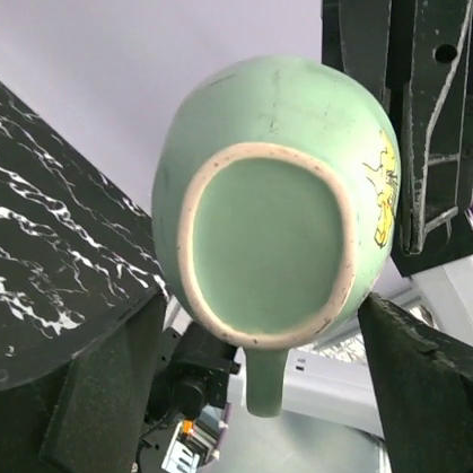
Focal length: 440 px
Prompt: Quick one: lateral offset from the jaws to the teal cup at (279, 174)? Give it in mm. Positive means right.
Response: +5

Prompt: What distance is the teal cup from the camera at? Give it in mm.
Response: 94

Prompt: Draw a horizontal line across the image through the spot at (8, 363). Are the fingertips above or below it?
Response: above

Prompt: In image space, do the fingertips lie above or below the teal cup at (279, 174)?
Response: below

